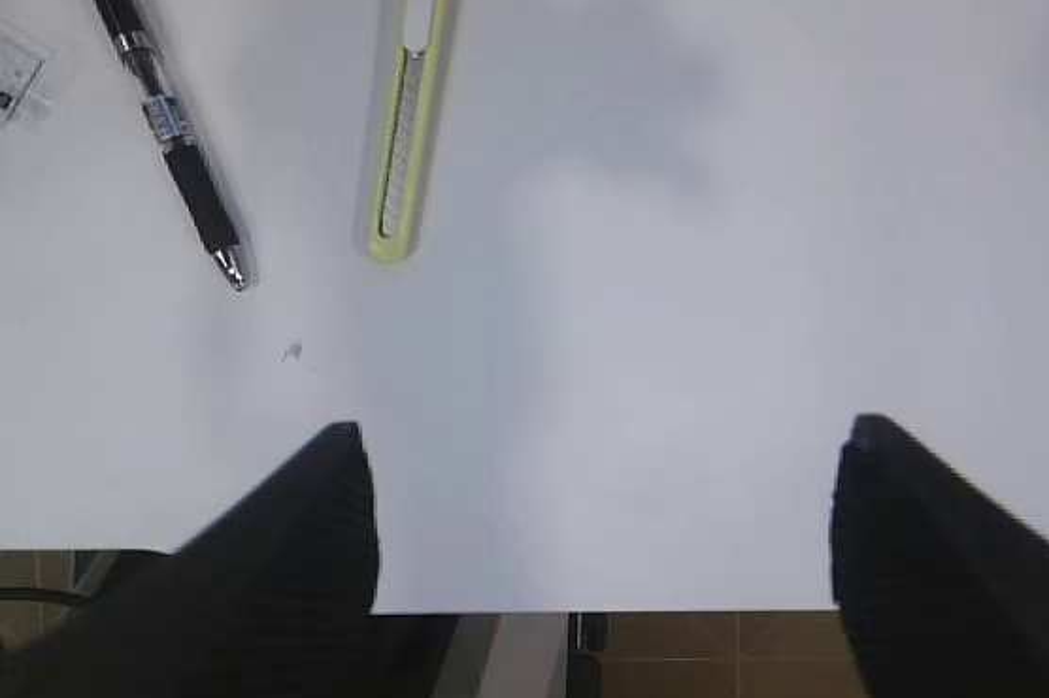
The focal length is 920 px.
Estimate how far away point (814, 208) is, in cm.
33.2
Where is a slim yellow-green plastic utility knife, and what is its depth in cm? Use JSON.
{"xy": [400, 187], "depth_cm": 32.8}
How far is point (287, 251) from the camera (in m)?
0.33
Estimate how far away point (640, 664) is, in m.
1.14
